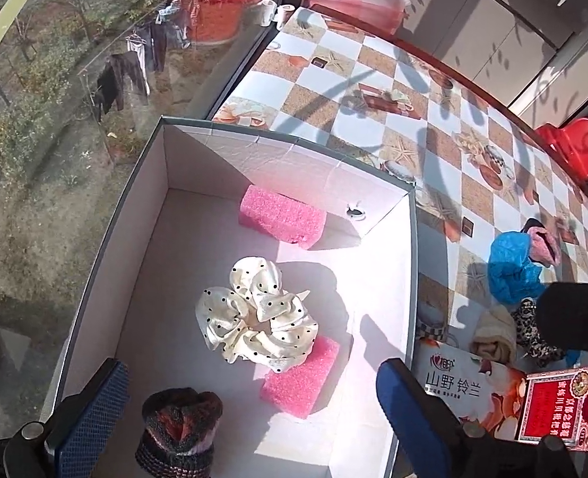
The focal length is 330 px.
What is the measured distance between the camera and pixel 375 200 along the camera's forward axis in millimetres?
275

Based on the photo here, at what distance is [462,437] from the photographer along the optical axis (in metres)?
0.07

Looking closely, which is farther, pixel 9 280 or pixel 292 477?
pixel 9 280

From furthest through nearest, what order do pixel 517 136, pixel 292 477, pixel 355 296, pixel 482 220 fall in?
pixel 517 136 > pixel 482 220 > pixel 355 296 > pixel 292 477

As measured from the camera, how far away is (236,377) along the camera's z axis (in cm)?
24.6

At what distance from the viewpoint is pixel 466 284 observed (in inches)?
13.82

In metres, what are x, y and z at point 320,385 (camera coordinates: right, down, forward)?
(0.023, 0.117, 0.243)

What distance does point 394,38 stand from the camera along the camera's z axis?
29.24 inches

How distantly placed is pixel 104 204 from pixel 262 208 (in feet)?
3.00

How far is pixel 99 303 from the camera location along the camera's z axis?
0.569 ft

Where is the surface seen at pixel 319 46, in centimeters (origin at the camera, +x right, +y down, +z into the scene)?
(4.9, -31.1, 46.1)

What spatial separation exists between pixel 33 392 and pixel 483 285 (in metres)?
1.13

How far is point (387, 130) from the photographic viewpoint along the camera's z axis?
41.5cm

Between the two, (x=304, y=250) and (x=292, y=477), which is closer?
(x=292, y=477)

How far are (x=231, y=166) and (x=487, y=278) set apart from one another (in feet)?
1.10

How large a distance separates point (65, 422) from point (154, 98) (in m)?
1.18

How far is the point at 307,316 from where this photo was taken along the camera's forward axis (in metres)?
0.24

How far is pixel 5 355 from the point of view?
667 mm

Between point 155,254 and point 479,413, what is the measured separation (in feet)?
1.05

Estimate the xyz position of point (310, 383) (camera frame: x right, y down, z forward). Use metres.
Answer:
(0.015, 0.114, 0.241)

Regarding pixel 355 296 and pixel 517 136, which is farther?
pixel 517 136

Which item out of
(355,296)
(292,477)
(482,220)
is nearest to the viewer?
(292,477)

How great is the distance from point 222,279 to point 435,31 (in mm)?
1809
